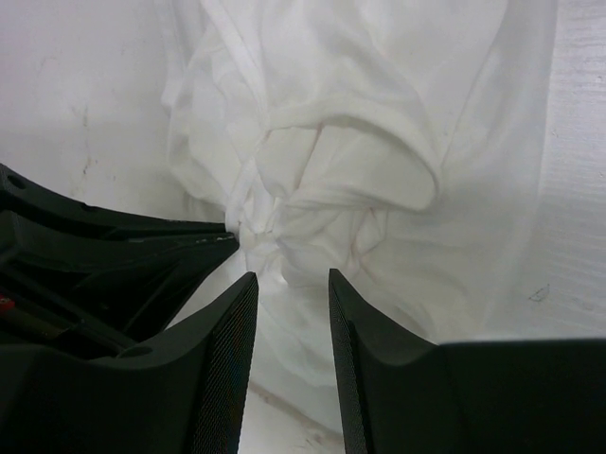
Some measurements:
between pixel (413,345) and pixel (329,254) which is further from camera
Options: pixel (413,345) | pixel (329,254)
pixel (329,254)
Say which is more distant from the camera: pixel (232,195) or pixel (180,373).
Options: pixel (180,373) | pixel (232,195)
pixel (232,195)
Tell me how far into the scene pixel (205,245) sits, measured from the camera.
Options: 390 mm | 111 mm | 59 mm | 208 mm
208 mm
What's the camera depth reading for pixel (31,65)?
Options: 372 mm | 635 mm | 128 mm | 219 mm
372 mm
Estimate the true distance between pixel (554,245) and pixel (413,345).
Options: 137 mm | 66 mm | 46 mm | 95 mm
95 mm
